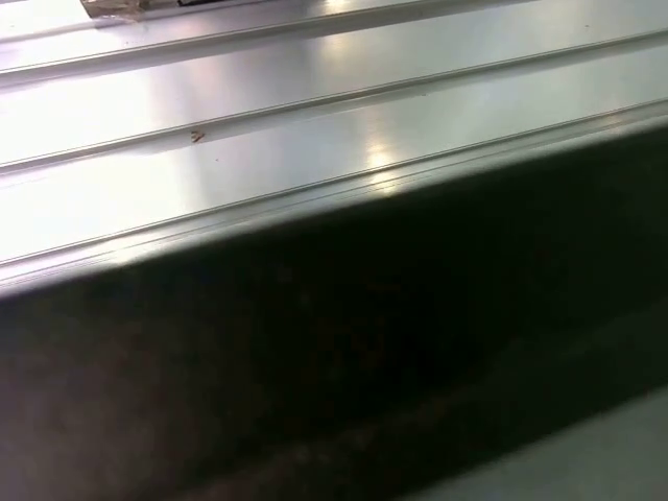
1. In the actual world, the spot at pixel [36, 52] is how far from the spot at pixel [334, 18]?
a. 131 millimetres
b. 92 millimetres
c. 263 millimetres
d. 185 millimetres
a
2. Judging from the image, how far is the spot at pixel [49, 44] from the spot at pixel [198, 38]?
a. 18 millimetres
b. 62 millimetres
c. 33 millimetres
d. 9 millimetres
b
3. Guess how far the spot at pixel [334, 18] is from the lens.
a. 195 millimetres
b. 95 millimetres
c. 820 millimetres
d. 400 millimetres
a
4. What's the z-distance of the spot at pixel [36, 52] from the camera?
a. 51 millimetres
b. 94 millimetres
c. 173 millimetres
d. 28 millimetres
c
